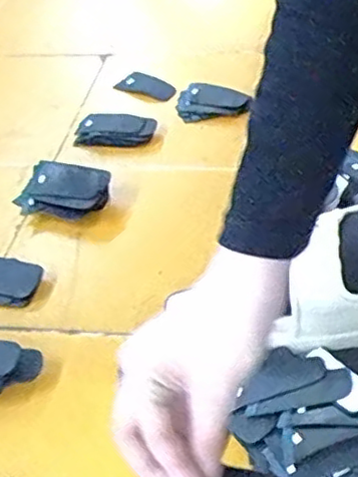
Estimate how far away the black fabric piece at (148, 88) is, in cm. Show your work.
Edges: (122, 79), (175, 93)
Real span ≈ 6.5 cm
Span in pixels = sqrt((175 - 122)^2 + (93 - 79)^2) = 55 px
Focal length ≈ 670 px
Distance = focal length * real span / span in pixels = 670 * 6.5 / 55 = 79.2 cm
